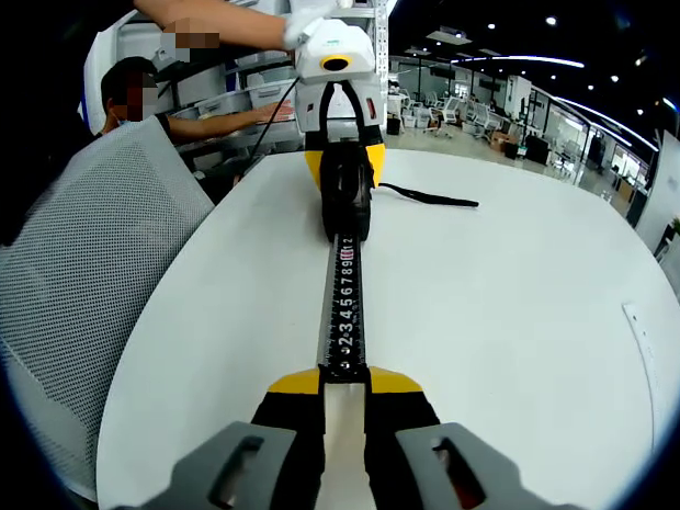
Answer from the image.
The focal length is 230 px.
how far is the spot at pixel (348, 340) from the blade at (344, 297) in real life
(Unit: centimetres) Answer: Roughly 3.4cm
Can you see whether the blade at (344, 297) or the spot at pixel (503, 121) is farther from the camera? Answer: The spot at pixel (503, 121)
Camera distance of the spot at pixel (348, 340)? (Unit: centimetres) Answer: Roughly 13.2cm
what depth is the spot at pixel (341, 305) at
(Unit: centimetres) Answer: Roughly 15.3cm
